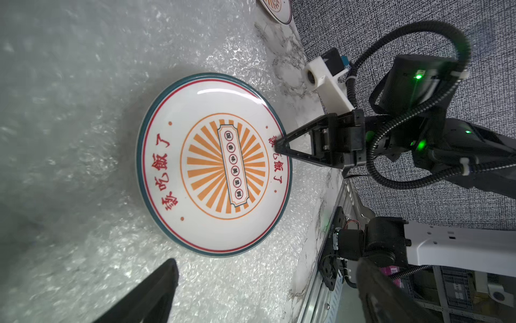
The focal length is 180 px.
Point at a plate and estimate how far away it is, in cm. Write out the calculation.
Position in the image: (215, 177)
Opposite edges: (138, 181), (274, 152)
Span in the image = √((274 − 138)² + (181 − 152)²) = 139 px
Actual span ≈ 15.7 cm
Depth = focal length × actual span / span in the image = 180 × 15.7 / 139 = 20.3 cm
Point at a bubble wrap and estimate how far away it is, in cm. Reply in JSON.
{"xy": [90, 57], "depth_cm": 14.3}
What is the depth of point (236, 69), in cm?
27.5
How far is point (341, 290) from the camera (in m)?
0.447
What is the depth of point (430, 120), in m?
0.226
